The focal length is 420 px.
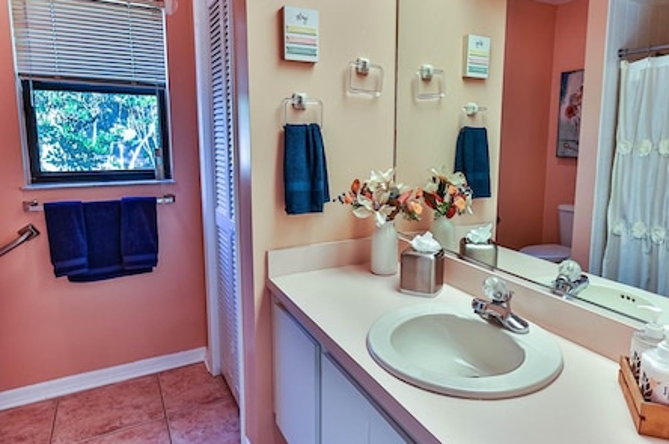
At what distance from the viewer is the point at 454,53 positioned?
160cm

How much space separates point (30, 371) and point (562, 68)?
2876 millimetres

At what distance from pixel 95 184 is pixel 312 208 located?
4.57 ft

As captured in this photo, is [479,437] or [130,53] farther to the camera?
[130,53]

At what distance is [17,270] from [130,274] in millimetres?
503

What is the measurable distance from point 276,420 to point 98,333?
1.30 meters

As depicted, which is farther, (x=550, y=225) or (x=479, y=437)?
(x=550, y=225)

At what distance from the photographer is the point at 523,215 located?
1358mm

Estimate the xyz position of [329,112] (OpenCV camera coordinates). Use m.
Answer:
(-0.01, -0.44, 1.67)

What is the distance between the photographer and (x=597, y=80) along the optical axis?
107 cm

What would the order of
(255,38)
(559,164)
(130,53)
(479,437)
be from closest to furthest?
(479,437), (559,164), (255,38), (130,53)

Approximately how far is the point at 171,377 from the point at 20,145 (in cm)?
149

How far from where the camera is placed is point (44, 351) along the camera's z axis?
96.7 inches

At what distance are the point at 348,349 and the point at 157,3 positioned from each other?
2.16 m

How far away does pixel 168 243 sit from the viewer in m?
2.59

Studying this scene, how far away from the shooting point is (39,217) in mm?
2313

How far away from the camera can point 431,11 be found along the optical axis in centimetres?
167

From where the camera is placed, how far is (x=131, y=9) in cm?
229

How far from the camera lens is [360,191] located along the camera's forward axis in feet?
5.44

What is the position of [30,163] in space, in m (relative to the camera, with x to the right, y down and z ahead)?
(-1.50, -0.30, 2.25)

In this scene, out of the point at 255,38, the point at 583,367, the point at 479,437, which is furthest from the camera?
the point at 255,38

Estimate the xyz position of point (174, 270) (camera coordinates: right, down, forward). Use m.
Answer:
(-0.94, 0.28, 2.63)

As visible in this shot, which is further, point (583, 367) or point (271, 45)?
point (271, 45)
